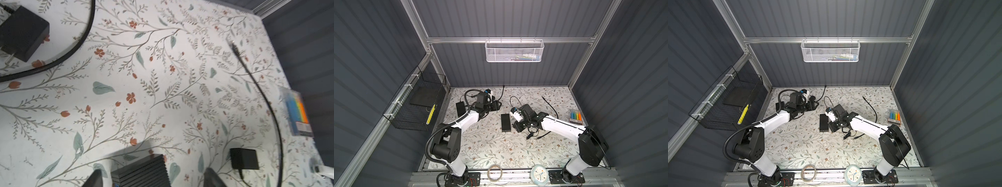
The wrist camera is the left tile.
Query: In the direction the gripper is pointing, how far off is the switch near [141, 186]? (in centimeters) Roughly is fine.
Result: 7 centimeters along the approach axis.
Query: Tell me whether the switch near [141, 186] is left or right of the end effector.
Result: I'd say left.
